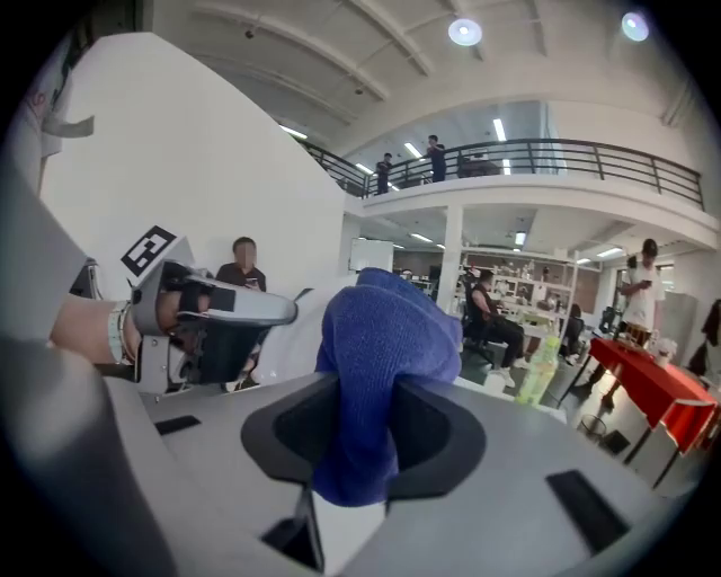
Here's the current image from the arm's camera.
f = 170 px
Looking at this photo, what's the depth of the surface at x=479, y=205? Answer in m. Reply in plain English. I'd say 2.47 meters.
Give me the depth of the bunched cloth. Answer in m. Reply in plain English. About 0.07 meters.
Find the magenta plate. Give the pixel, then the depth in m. I can't find the magenta plate in this picture.
